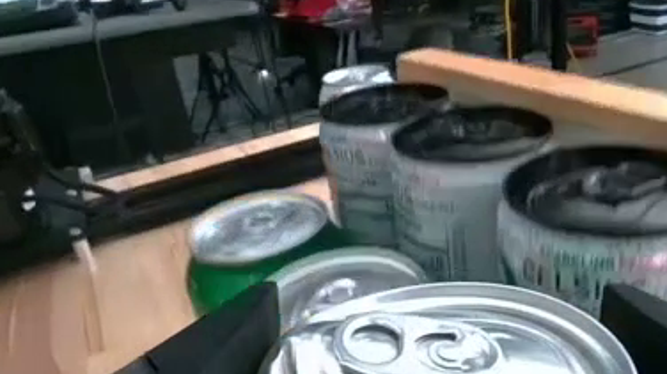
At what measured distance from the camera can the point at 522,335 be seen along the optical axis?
3.36 inches

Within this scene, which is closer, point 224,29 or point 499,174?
point 499,174

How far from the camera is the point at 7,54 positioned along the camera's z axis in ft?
2.80

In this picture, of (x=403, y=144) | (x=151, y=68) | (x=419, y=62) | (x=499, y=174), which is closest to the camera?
(x=499, y=174)

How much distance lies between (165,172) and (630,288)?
655 millimetres

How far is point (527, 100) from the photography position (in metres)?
0.20

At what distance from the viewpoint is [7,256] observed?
507mm

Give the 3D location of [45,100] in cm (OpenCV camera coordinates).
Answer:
(-41.7, -12.6, 89.3)

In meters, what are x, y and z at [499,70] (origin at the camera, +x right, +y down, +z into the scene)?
(0.067, -0.047, 0.226)

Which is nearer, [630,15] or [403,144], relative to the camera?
[403,144]

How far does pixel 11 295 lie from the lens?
47.7 cm

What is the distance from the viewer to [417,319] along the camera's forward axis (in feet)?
0.30

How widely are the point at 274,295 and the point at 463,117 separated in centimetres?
12.2

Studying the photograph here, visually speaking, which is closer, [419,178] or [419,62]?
[419,178]

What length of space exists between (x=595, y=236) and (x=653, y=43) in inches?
187.47

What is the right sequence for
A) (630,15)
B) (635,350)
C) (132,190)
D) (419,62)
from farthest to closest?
(630,15), (132,190), (419,62), (635,350)

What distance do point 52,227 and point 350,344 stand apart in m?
0.51

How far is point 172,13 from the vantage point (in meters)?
0.94

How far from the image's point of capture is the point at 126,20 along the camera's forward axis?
929mm

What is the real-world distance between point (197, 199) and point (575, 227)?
1.594 feet

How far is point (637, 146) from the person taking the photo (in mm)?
152

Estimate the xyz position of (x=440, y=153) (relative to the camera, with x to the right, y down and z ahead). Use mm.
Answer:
(35, -11, 182)

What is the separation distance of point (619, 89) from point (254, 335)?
0.15m
